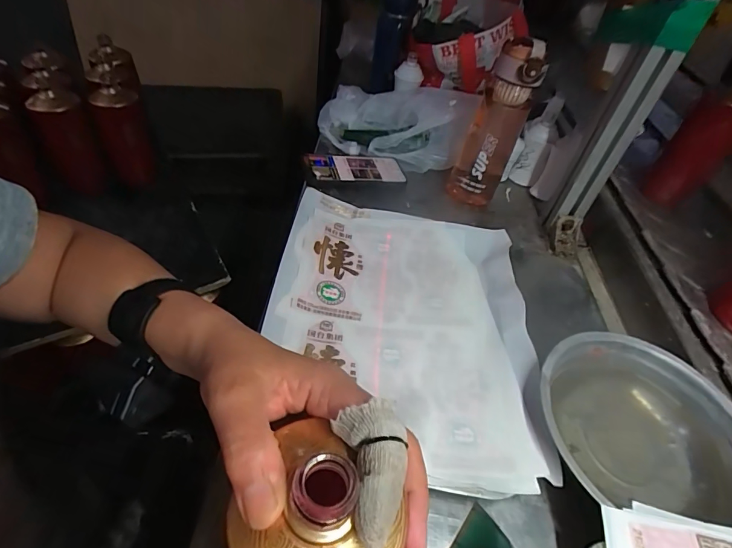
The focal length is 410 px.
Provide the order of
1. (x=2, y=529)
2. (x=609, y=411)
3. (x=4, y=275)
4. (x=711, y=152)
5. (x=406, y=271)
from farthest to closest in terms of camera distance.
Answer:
(x=711, y=152), (x=406, y=271), (x=609, y=411), (x=4, y=275), (x=2, y=529)

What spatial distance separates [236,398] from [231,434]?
1.9 centimetres

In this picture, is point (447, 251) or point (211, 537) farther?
point (447, 251)

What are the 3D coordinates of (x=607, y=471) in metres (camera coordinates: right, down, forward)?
(0.232, 0.189, 0.392)

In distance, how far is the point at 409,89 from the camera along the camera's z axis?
0.80 meters

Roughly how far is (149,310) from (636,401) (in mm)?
485

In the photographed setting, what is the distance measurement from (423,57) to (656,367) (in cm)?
66.5

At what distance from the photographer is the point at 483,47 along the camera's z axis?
756 mm

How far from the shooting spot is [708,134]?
2.190ft

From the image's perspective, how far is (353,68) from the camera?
1111 mm

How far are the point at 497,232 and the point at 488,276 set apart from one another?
0.08 metres

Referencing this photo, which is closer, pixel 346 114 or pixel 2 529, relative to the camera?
pixel 2 529

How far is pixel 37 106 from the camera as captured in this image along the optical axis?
0.71 metres

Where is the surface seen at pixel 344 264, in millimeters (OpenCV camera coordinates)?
(-28, -12, 526)

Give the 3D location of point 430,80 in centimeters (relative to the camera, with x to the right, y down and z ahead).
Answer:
(13.1, -39.2, 82.7)

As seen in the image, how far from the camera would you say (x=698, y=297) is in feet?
1.84

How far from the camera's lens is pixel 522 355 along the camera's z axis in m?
0.44

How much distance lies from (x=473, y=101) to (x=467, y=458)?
22.78 inches

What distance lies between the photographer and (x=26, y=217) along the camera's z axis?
0.28 m

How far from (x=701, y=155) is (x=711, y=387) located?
18.50 inches

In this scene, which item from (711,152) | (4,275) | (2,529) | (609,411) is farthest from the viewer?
(711,152)

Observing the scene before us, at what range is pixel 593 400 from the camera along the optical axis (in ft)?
1.45

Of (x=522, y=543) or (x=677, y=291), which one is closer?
(x=522, y=543)
